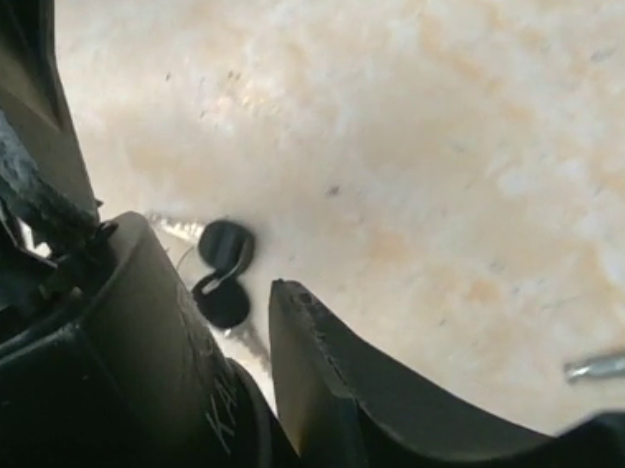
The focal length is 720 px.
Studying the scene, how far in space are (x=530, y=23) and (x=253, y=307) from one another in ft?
0.652

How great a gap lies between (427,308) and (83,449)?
285 mm

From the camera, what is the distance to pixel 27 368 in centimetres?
7.0

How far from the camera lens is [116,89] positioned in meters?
0.393

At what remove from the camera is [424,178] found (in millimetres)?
362

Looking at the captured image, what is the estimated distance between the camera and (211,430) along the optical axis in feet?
0.307

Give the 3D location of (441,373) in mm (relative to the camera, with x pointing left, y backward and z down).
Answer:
(-57, -342, 63)

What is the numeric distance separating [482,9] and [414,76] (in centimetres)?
5.0

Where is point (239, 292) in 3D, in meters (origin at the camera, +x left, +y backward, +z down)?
(0.037, -0.354, 0.029)

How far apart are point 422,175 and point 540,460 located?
327mm

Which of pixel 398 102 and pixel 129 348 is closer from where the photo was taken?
pixel 129 348

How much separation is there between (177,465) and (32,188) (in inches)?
1.37

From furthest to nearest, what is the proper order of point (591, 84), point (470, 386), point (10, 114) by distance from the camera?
point (591, 84), point (470, 386), point (10, 114)

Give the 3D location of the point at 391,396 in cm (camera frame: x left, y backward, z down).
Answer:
(-0.9, -8.9, 1.9)

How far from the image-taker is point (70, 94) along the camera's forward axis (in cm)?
39.6

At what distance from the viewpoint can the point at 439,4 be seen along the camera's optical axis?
380mm

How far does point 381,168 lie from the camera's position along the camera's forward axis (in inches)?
14.39

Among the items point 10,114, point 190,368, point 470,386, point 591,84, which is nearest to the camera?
point 10,114

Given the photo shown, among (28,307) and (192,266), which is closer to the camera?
(28,307)

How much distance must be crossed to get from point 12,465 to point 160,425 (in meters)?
0.016

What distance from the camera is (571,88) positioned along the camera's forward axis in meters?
0.363

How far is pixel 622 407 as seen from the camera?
1.087 ft

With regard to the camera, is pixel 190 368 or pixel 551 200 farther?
pixel 551 200
